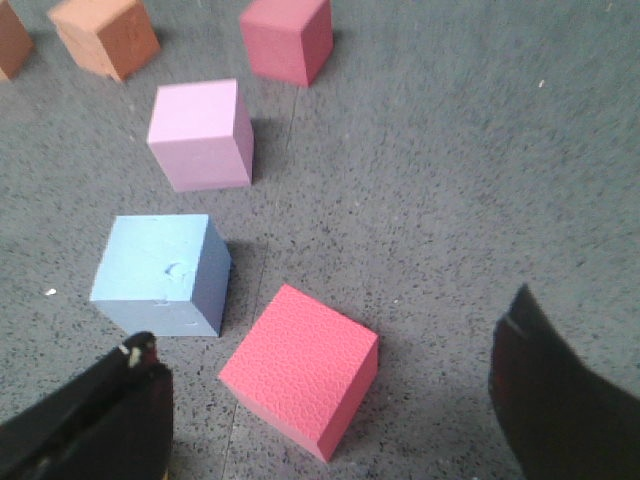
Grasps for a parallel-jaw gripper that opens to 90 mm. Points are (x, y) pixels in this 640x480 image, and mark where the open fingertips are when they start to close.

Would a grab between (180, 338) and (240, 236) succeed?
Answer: Yes

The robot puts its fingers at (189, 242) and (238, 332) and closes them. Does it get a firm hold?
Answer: No

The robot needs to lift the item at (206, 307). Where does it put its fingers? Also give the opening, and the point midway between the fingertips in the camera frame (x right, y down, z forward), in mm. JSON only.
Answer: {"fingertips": [[102, 321], [234, 257]], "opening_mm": 90, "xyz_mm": [-95, 39, 320]}

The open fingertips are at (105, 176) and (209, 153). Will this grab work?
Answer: No

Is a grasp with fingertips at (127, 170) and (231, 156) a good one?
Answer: No

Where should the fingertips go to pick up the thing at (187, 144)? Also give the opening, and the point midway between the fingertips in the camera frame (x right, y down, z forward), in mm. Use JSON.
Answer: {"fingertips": [[152, 163], [252, 111]], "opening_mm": 90, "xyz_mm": [-90, -73, 393]}

